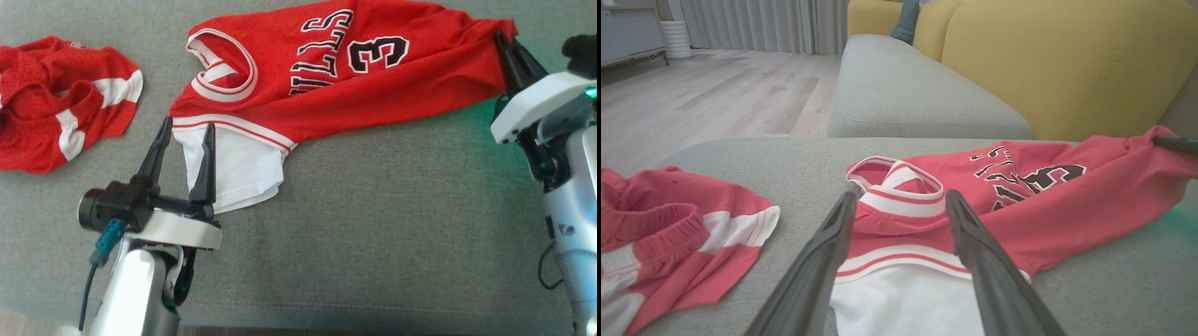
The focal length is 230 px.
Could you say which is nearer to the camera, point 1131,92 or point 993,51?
point 1131,92

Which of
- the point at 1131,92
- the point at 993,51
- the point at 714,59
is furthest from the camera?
the point at 714,59

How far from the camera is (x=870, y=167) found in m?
0.242

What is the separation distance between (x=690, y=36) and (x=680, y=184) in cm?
408.3

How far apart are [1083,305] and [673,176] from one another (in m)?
0.329

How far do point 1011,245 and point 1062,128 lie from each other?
1.902 ft

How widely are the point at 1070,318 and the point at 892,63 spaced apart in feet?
3.418

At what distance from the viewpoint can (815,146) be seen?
1.124 ft

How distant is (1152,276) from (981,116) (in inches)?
18.92

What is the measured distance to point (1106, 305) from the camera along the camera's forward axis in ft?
0.542

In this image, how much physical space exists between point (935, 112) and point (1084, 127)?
0.390 m

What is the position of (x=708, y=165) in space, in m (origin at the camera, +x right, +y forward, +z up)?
(-0.243, 0.281, 0.016)

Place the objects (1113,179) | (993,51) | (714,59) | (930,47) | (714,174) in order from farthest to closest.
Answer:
(714,59) > (930,47) > (993,51) > (714,174) > (1113,179)

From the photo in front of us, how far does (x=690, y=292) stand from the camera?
14.5 cm

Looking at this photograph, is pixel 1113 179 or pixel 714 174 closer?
pixel 1113 179

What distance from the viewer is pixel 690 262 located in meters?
0.149

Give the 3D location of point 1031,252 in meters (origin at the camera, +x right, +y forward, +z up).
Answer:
(0.106, 0.181, -0.060)

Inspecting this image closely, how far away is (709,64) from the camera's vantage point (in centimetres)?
217.6

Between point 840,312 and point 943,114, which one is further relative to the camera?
point 943,114

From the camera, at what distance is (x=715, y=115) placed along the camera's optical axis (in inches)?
49.21

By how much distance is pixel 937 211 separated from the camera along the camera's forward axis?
174mm

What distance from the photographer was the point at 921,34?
6.029ft

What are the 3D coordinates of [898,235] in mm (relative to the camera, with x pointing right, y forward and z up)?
(-1, 174, -44)
